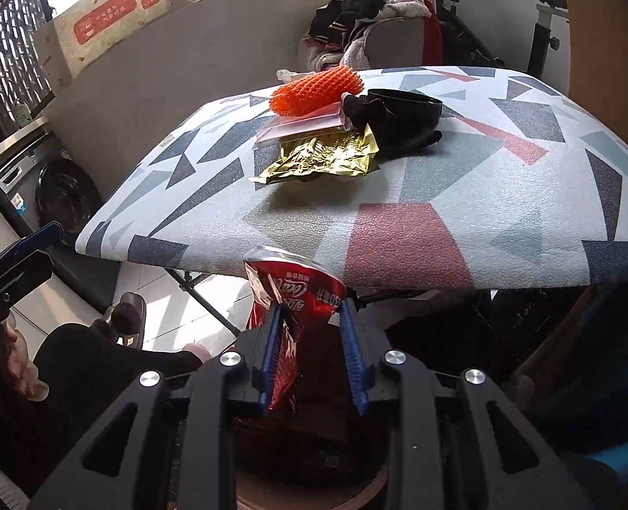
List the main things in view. Gripper, crushed red can, patterned table, gold wrapper, spiky orange object, black item, washing machine, slippers
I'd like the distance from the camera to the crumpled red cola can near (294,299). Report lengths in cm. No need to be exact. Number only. 12
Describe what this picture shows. A gripper holds a crushed red can over a dark bin-like container, in front of a table with a geometric pattern and a few small items on it.
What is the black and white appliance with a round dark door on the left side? A washing machine
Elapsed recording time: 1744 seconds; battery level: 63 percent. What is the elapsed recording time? The elapsed recording time is 1744 seconds.
